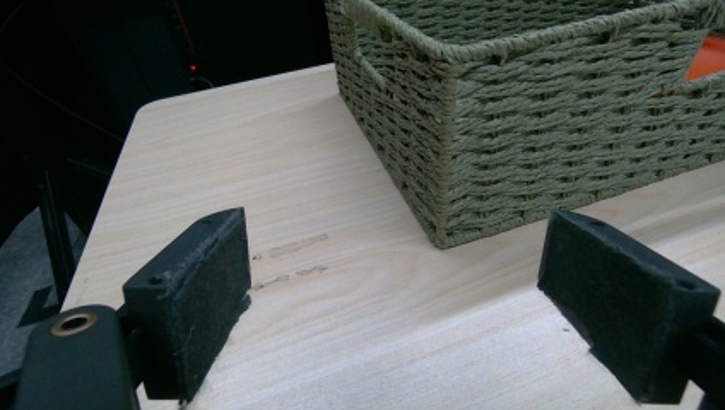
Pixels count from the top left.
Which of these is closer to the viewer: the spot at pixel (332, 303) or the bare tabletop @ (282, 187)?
The spot at pixel (332, 303).
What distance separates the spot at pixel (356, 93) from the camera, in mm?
~346 mm.
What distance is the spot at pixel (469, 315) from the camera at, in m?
~0.200 m.
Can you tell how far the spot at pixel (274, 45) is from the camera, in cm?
~116.6 cm.
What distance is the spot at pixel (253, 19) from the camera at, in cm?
~110.9 cm.
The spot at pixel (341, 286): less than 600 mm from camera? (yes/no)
Yes.
